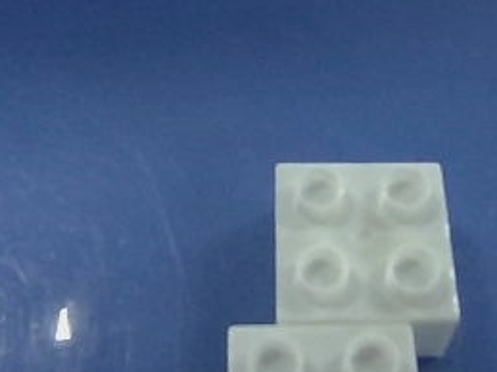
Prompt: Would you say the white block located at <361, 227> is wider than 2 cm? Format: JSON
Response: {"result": true}

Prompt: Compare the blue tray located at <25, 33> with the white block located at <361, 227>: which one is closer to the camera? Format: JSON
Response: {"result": "white block"}

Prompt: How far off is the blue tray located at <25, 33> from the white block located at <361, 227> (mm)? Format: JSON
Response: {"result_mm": 99}

